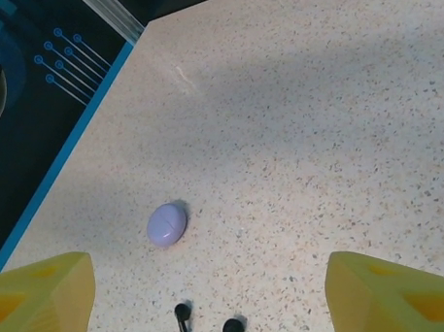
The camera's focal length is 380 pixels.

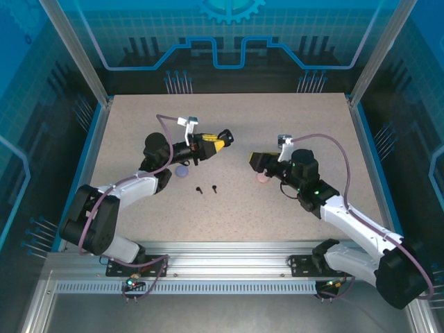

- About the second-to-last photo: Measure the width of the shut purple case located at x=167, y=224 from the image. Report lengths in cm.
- about 4.8 centimetres
